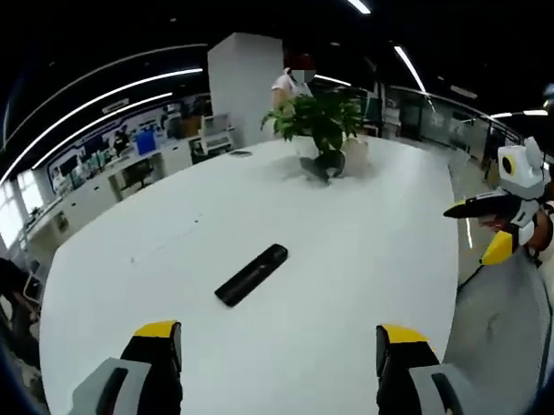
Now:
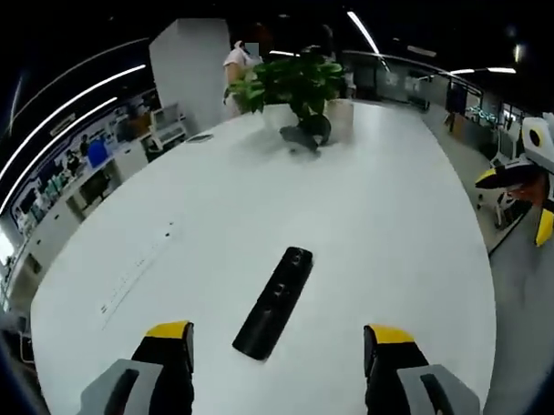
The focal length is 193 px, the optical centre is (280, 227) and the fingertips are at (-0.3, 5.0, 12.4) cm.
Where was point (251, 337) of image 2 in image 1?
[230, 290]
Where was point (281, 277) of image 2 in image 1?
[262, 260]
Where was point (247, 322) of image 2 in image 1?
[230, 281]
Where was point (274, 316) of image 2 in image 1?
[249, 281]
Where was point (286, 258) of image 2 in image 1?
[270, 250]
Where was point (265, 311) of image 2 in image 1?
[246, 277]
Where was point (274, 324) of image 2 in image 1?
[248, 286]
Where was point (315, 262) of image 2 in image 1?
[288, 257]
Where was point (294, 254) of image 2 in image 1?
[277, 248]
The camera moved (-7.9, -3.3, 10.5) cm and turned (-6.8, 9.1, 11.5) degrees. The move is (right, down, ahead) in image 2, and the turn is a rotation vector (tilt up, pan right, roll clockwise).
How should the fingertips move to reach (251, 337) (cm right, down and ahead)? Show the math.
In image 1: (230, 290)
Lens distortion: too large to triangulate
Estimated depth: about 18.3 cm
Right of the camera: about -3.2 cm
Down from the camera: about 11.8 cm
From the fingertips = (right, down, depth) - fingertips = (-3.2, 11.8, 18.3) - (-0.3, 5.0, 12.4) = (-2.9, 6.8, 5.9) cm
Between the fingers? no
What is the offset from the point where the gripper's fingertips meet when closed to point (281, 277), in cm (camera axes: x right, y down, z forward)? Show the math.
In image 1: (262, 260)
Lens distortion: small
With the camera's turn undone = (262, 260) rotated by (6.8, -9.1, -11.5) degrees = (236, 243)
Parallax in x = 236 - 281 = -45 px
Pixels from centre = 236 - 280 = -44 px
Depth = (focal length * move right - pixels from centre * move ahead) / parallax = (193 * (-7.9) - (-44) * 10.5) / (-45) = (-1524.7 - (-462)) / (-45) = -1062.7 / (-45) = 23.6 cm
Right of the camera = (x - centre x) * depth / focal length = (281 - 280) * 23.6 / 193 = 0.1 cm
Down from the camera = (y - centre y) * depth / focal length = (277 - 227) * 23.6 / 193 = 6.1 cm
From the fingertips = (right, down, depth) - fingertips = (0.1, 6.1, 23.6) - (-0.3, 5.0, 12.4) = (0.4, 1.1, 11.2) cm
Between the fingers? no
